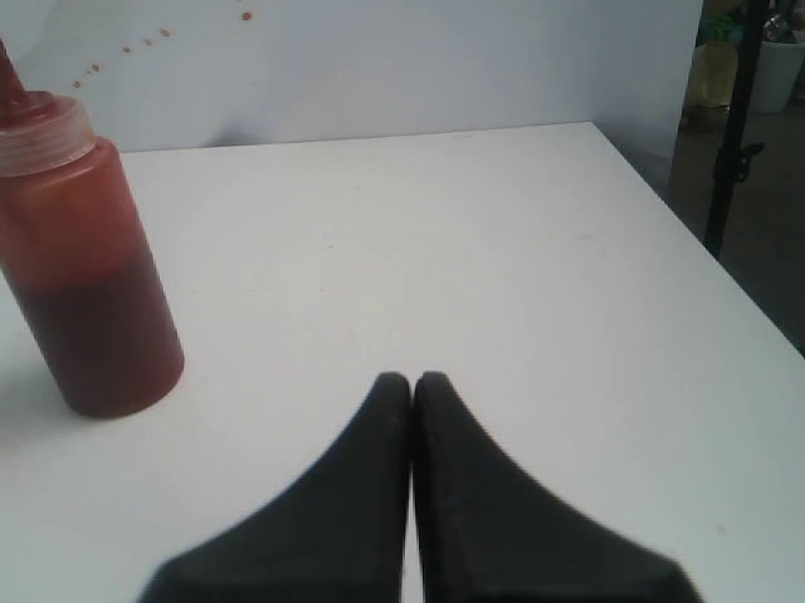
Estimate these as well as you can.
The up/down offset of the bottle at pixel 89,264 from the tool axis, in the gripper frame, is 3.1 centimeters down.
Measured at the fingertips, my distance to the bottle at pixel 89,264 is 25.3 centimeters.
